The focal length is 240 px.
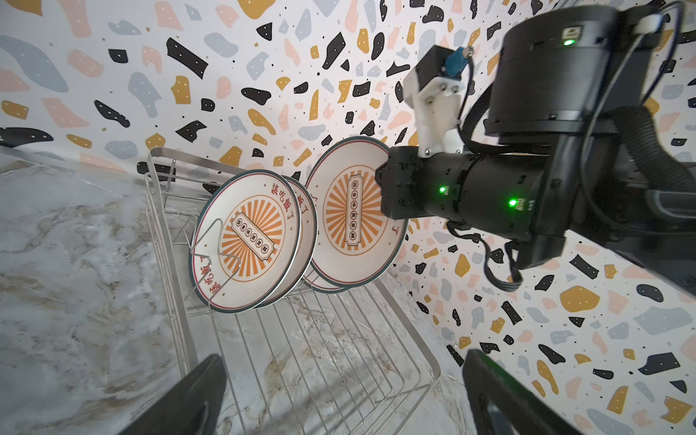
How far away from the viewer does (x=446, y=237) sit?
735 mm

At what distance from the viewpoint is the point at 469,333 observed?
2.166 ft

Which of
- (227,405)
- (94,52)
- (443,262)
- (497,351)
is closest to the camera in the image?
(227,405)

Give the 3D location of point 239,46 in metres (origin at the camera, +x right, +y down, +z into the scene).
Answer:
(-0.161, -0.258, 0.374)

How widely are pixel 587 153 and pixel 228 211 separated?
35.9 centimetres

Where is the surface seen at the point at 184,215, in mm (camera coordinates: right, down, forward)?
(-269, -18, 411)

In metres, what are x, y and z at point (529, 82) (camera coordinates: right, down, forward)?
(0.103, -0.075, 0.134)

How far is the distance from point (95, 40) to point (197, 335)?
14.22 inches

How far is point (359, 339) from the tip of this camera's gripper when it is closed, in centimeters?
39.1

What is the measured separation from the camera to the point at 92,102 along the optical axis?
0.334m

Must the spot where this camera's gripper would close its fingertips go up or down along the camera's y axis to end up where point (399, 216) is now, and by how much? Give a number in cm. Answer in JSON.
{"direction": "up", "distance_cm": 5.9}

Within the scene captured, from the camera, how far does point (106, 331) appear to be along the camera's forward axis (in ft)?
0.804

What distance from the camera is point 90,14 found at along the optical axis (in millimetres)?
284

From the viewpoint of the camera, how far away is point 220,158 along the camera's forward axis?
472mm

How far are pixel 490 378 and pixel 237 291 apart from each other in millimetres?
279

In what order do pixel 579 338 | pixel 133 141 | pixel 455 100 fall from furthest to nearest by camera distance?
pixel 579 338, pixel 133 141, pixel 455 100

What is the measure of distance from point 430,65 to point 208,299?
0.335m

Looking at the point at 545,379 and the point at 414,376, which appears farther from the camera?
the point at 545,379

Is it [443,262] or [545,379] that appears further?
[443,262]

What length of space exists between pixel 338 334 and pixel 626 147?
1.337 feet

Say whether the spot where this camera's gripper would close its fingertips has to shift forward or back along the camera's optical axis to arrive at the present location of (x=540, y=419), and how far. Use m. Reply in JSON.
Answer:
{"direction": "back", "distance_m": 0.034}

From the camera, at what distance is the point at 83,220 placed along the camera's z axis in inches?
12.00

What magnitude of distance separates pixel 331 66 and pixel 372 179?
0.270m

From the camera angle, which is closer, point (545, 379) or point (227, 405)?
point (227, 405)

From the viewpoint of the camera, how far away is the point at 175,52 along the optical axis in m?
0.342

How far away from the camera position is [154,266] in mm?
318

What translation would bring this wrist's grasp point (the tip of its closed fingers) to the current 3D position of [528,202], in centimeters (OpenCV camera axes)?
(11.1, -6.4, 5.0)
